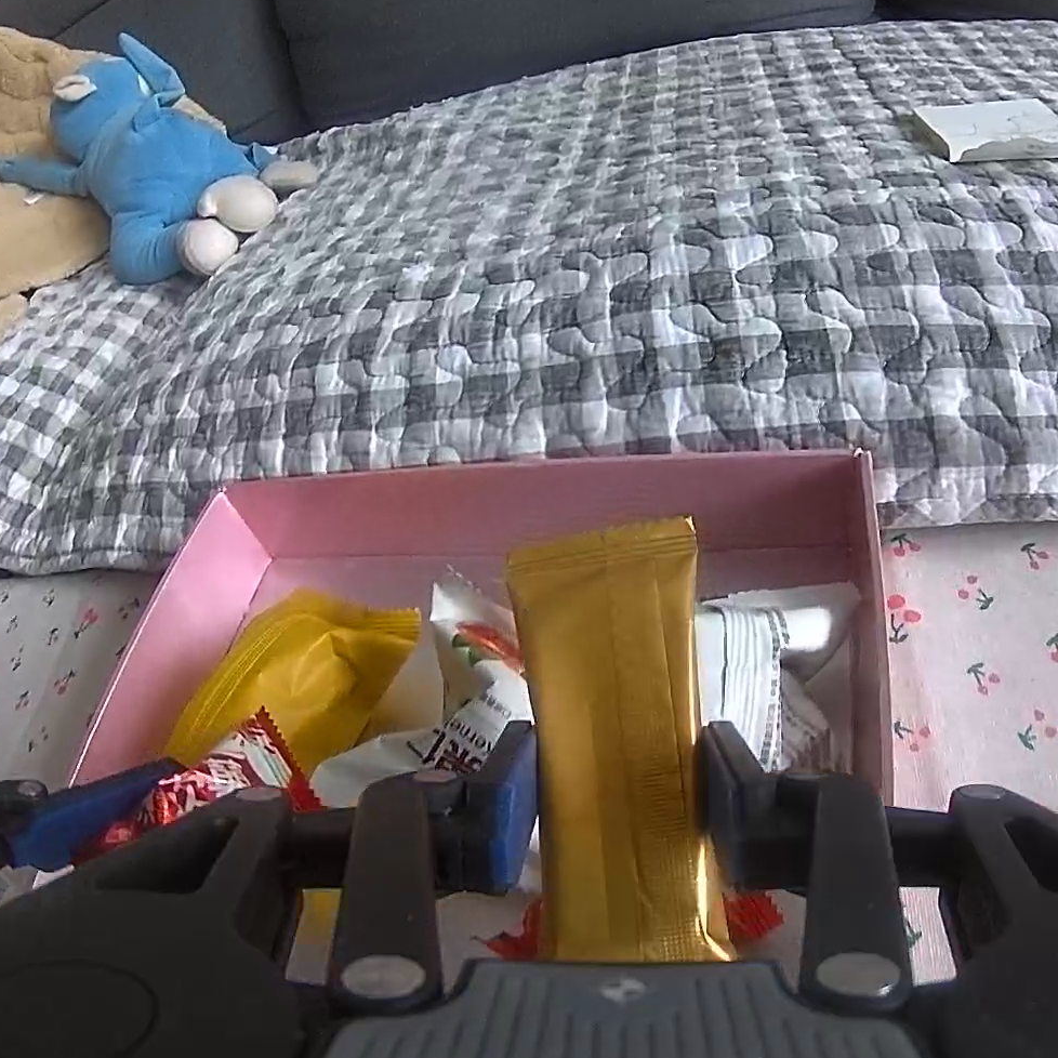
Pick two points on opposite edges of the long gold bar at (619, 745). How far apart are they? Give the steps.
Actual size ≈ 2.6 cm
Edges: (540, 753), (695, 738)
Size in pixels = √((695 - 540)² + (753 - 738)²) = 156 px
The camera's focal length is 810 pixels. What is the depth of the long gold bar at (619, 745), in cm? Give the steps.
Distance = focal length · actual size / size in pixels = 810 · 2.6 / 156 = 13.5 cm
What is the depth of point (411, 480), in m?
0.279
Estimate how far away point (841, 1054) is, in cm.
4.7
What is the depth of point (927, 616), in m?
0.251
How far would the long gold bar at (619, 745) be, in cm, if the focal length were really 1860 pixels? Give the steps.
Distance = focal length · actual size / size in pixels = 1860 · 2.6 / 156 = 31.0 cm
